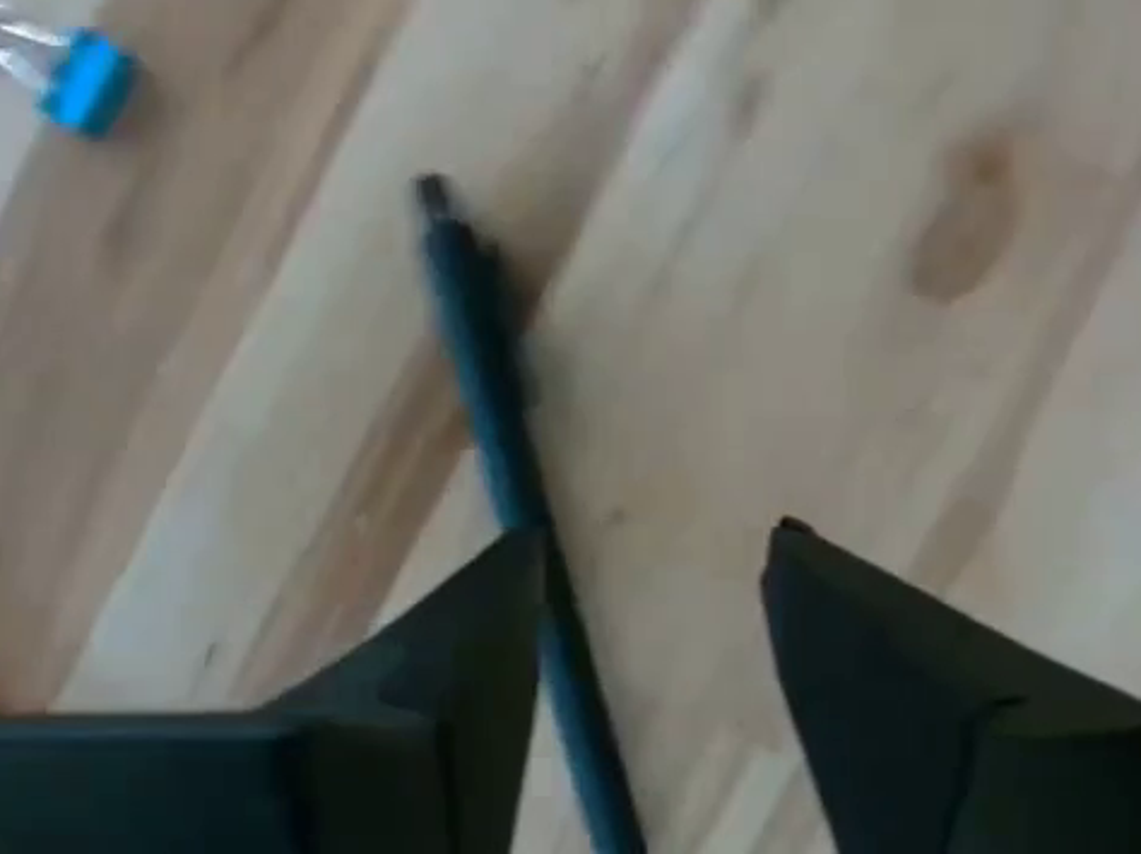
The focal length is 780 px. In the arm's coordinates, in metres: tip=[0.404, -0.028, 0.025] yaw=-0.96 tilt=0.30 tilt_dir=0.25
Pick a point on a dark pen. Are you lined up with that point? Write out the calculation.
Dark pen: at (506, 458)
Spot straight below the gripper: (632, 519)
Error right in the image ≈ -0.022 m
Error up in the image ≈ 0.012 m
Image right, in the arm's axes = (cos(yaw), sin(yaw)) = (cos(-0.96), sin(-0.96)) = (0.574, -0.819)
Image up, in the arm's axes = (-sin(yaw), cos(yaw)) = (0.819, 0.574)
Move = error right × image right + error up × image up = -0.022 × (0.574, -0.819) + 0.012 × (0.819, 0.574) = (-0.003, 0.025) m
Goal = tip + move = (0.404, -0.028) + (-0.003, 0.025) = (0.401, -0.003) m
Distance to move = √((-0.003)² + 0.025²) = 0.025 m
Lined up (within 0.02 m)? 0.025 ≥ 0.02, so no
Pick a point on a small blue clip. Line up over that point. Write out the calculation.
Small blue clip: at (80, 78)
Spot straight below the gripper: (632, 519)
Error right in the image ≈ -0.088 m
Error up in the image ≈ 0.074 m
Image right, in the arm's axes = (cos(yaw), sin(yaw)) = (cos(-0.96), sin(-0.96)) = (0.574, -0.819)
Image up, in the arm's axes = (-sin(yaw), cos(yaw)) = (0.819, 0.574)
Move = error right × image right + error up × image up = -0.088 × (0.574, -0.819) + 0.074 × (0.819, 0.574) = (0.010, 0.115) m
Goal = tip + move = (0.404, -0.028) + (0.010, 0.115) = (0.414, 0.087) m
Distance to move = √(0.010² + 0.115²) = 0.115 m
Lined up to begin with (within 0.02 m)? 0.115 ≥ 0.02, so no
